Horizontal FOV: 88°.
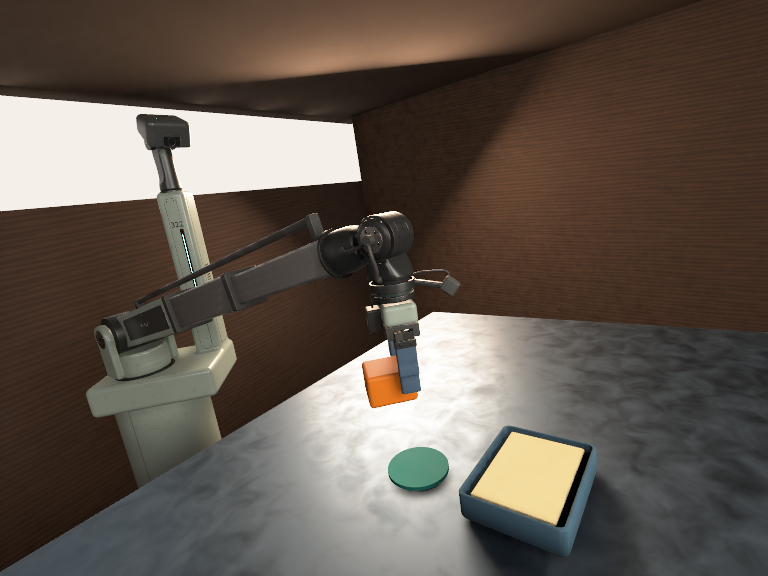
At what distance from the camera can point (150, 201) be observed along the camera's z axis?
2.094m

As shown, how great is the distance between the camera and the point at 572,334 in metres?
1.104

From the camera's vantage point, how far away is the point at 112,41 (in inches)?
55.90

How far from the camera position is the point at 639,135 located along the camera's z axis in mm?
2134

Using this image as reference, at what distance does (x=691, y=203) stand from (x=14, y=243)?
3188 millimetres

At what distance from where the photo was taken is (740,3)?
1792 mm

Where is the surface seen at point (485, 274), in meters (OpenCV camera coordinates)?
(0.731, -0.097, 2.876)

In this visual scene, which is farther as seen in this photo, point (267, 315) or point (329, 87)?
point (267, 315)

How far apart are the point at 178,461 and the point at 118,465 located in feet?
3.630

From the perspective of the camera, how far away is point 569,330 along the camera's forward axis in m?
1.135

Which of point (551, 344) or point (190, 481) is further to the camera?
point (551, 344)

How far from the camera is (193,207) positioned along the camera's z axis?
1271mm

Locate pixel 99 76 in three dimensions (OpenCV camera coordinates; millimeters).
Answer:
(-1213, -902, 1702)

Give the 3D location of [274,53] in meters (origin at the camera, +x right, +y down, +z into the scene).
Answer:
(-0.476, -1.020, 1.737)

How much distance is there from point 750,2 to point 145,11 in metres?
2.468

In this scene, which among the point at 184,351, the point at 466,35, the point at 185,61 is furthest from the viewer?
the point at 466,35

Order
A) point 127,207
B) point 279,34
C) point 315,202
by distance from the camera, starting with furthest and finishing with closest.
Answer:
point 315,202
point 127,207
point 279,34

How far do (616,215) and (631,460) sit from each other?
80.99 inches

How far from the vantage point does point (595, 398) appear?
0.781m

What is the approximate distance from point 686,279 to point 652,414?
6.224 feet

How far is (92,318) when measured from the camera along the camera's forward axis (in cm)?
190.1

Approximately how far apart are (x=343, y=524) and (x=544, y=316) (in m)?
2.422

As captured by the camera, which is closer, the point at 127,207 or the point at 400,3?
the point at 400,3
